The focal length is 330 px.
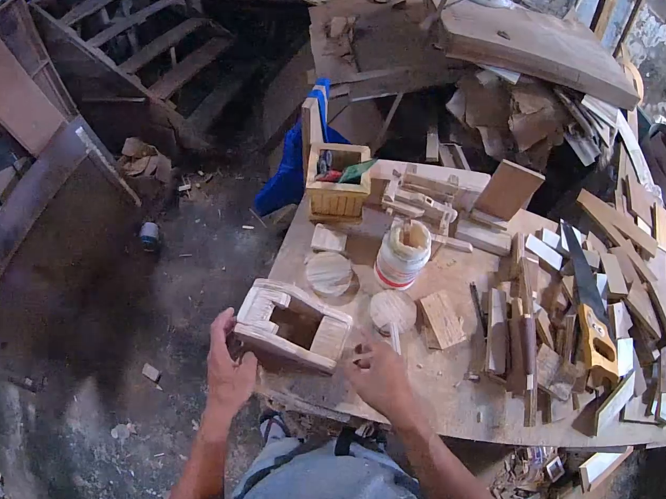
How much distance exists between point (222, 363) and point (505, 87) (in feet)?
3.230

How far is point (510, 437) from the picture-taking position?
448 millimetres

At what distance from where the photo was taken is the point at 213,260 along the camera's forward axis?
1.587m

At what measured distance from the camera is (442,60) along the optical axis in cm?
80.9

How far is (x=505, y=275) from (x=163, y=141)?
70.88 inches

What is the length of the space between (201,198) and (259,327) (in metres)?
1.538

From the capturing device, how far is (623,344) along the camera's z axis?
43.5cm

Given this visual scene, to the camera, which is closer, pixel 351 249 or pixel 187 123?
pixel 351 249

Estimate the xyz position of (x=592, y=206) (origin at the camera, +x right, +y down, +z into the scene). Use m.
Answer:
(0.743, -0.120, 0.703)

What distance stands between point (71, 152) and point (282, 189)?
119.7 centimetres

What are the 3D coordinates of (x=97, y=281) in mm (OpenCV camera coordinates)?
(-1201, 169, 1337)

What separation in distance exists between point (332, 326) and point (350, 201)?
22.8cm

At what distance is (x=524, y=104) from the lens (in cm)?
78.1

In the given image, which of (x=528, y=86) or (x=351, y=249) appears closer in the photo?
(x=351, y=249)

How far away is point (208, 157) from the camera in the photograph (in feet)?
6.018

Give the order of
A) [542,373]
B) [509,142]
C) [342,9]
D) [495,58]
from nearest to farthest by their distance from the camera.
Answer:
[542,373]
[495,58]
[509,142]
[342,9]

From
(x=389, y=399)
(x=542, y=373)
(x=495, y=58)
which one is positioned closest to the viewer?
(x=389, y=399)

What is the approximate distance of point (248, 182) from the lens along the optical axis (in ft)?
6.165

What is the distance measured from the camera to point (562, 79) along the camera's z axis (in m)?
0.668

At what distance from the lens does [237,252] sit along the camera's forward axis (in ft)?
5.314

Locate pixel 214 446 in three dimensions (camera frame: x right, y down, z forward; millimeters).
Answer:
(-159, 268, 361)

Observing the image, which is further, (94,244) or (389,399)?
(94,244)

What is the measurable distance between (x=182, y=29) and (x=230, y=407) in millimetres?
2539
